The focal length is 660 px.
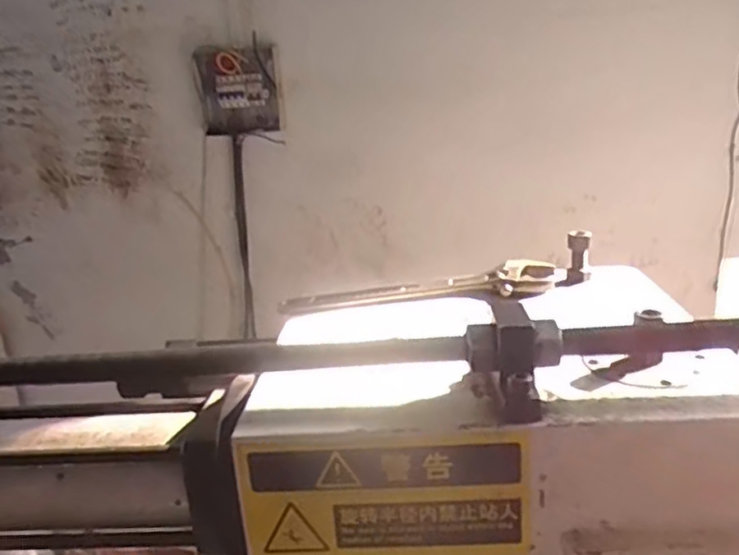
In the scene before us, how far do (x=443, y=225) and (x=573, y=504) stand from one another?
4.636ft

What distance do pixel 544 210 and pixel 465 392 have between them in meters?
1.412

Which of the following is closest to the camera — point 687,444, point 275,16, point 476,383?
point 687,444

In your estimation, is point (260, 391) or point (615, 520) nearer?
point (615, 520)

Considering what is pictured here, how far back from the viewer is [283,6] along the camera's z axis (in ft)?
5.311

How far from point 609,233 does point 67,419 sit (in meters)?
1.572

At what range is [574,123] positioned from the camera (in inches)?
69.59

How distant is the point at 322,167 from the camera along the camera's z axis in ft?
5.810

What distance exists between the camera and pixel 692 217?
176.2cm

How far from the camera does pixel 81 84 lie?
5.758ft

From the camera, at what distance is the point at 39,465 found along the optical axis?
52.9 centimetres

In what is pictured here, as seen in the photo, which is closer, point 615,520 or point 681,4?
point 615,520

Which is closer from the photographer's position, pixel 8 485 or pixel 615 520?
pixel 615 520

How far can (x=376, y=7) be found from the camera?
168.2 cm

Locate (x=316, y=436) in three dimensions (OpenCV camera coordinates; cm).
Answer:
(-3.7, 11.0, 45.3)

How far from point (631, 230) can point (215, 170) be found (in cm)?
114.3

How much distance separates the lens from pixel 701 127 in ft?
5.586

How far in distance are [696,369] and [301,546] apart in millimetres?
318

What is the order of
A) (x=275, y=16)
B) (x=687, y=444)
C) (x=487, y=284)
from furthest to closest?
(x=275, y=16) → (x=487, y=284) → (x=687, y=444)

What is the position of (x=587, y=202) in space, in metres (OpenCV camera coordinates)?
(0.593, -0.204, 1.789)

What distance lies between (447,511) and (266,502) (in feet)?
0.420

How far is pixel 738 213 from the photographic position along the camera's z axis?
5.636ft

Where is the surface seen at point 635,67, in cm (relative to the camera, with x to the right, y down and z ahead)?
(69.5, -54.7, 171.4)
